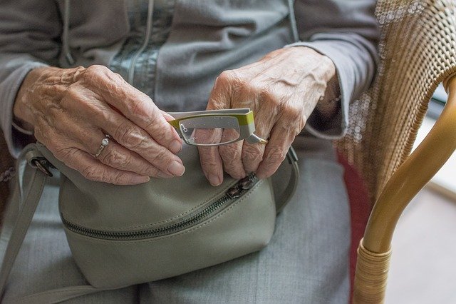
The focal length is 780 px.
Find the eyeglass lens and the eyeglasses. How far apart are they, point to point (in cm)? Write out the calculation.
Eyeglass lens: pixel (210, 130), depth ≈ 70.8 cm
Eyeglasses: pixel (216, 126), depth ≈ 68.5 cm
Gap across the image ≈ 0.6 cm
Depth gap = 70.8 - 68.5 = 2.3 cm
Total distance = sqrt(gap across the image^2 + depth gap^2) = sqrt(0.6^2 + 2.3^2) = 2.4 cm
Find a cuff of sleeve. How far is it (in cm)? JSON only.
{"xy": [344, 87], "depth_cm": 80.2}
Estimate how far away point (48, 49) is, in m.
0.91
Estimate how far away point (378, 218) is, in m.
0.69
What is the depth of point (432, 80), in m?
0.73
